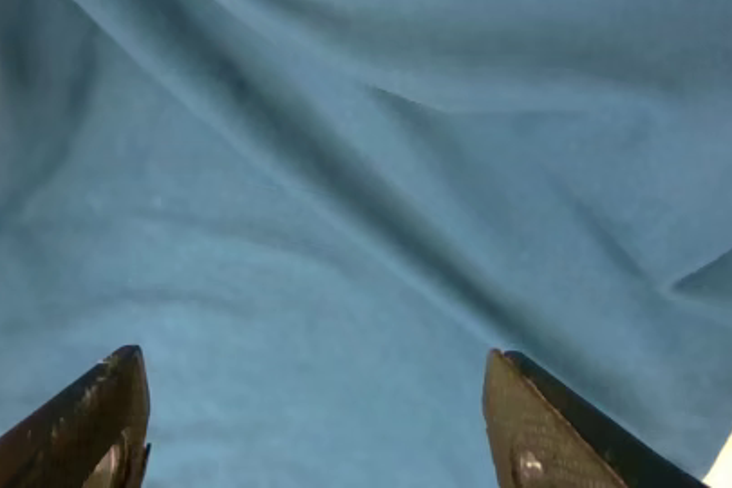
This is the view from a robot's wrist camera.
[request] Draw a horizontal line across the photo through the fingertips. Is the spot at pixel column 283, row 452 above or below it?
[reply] Below.
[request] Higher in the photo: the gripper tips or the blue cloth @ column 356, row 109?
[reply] The blue cloth @ column 356, row 109.
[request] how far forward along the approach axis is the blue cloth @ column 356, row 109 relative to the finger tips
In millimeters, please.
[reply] 200 mm.
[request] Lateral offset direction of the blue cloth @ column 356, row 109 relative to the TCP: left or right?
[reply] Right.
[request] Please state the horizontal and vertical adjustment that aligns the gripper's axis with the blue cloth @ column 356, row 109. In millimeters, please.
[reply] 12 mm right, then 25 mm down.
